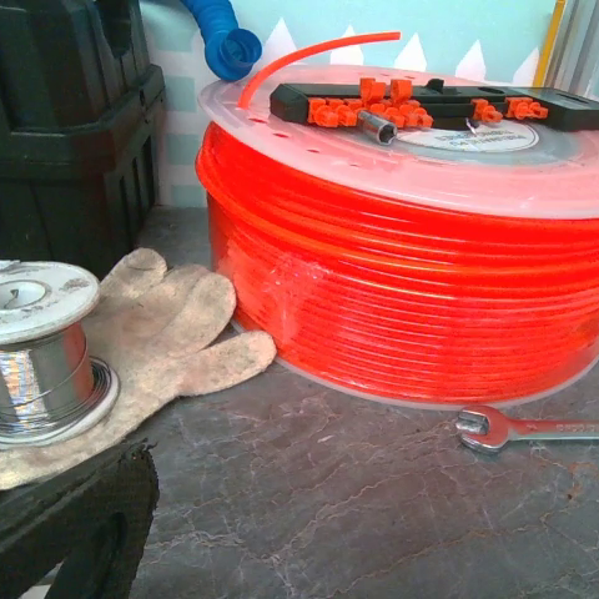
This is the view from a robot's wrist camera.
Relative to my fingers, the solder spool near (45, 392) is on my left.
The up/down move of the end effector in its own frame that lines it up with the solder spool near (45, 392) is 5.9 cm down.
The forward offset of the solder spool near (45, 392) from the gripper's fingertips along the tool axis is 9.5 cm.
